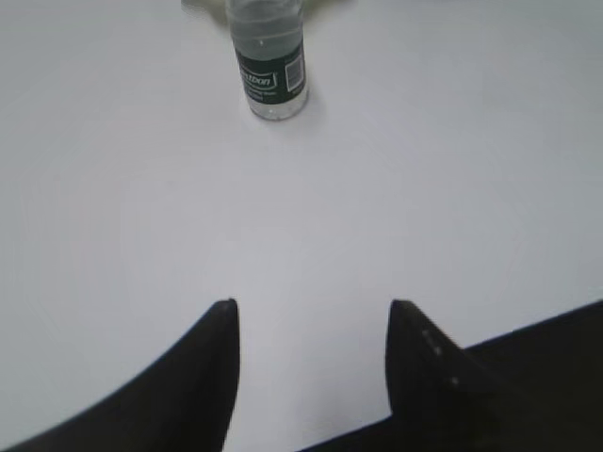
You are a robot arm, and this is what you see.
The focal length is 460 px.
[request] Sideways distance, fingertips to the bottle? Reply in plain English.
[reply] Measured sideways from the fingers, the position of the bottle is 3.0 centimeters to the left.
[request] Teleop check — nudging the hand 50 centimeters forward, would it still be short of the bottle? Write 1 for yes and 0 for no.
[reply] 0
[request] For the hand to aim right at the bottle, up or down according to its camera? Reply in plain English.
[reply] In the camera picture, the vertical way to aim at the bottle is up.
